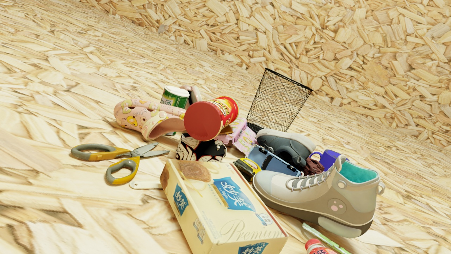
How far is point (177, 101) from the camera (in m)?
0.826
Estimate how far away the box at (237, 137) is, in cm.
98.4
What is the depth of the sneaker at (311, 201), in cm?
65.3
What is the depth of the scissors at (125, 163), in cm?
67.2
